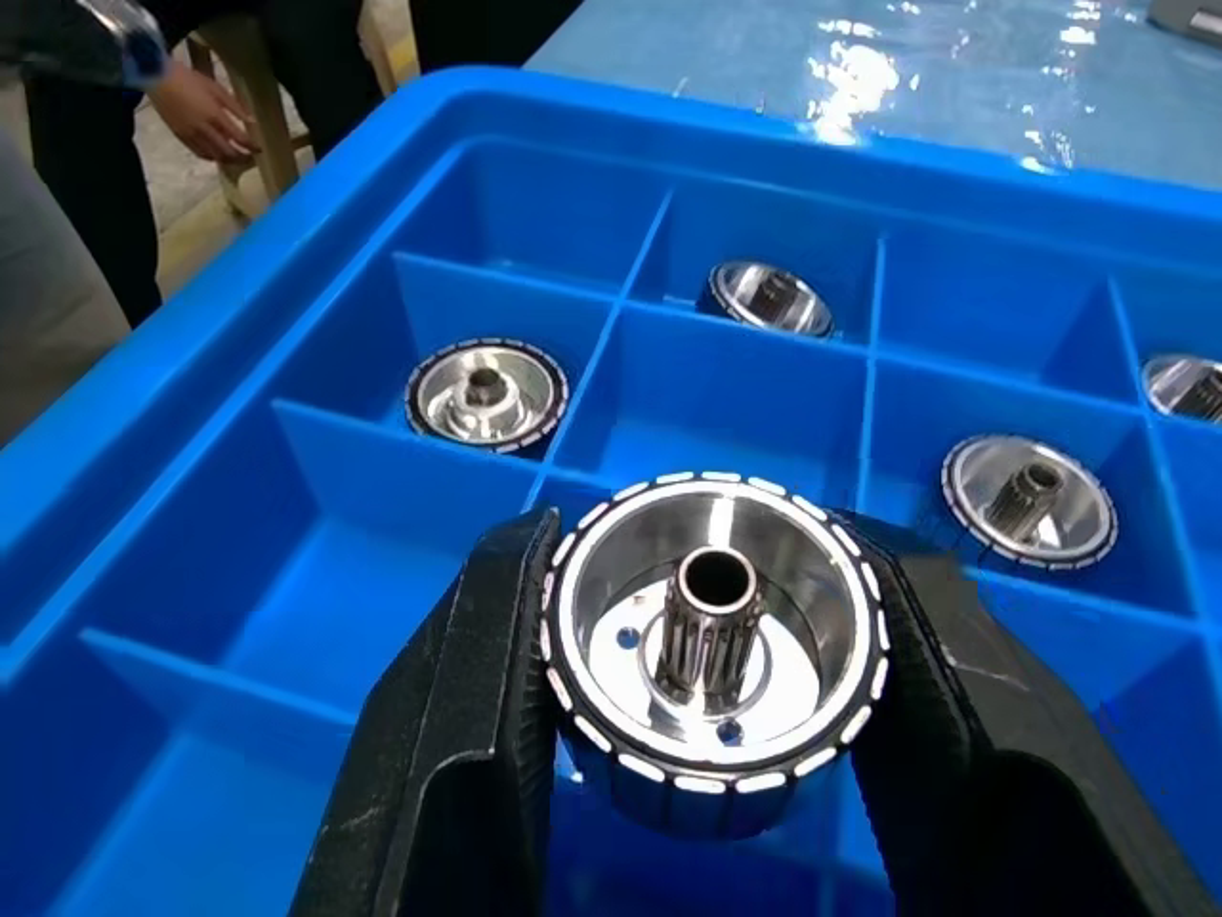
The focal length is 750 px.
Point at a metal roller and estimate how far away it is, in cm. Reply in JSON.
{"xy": [715, 631], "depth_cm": 7.3}
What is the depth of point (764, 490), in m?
0.09
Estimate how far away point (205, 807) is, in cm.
11.6
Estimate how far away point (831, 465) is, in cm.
16.5
